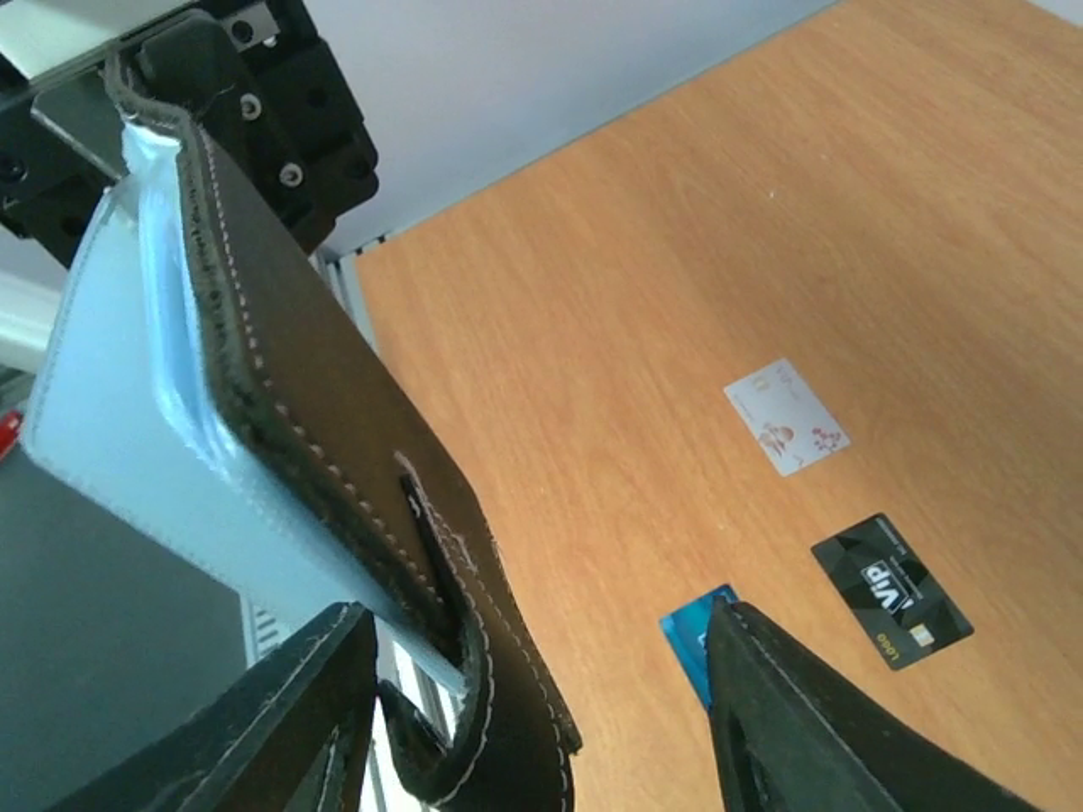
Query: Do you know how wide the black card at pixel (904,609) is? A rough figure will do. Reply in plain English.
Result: In reality, the black card at pixel (904,609) is 52 mm wide.
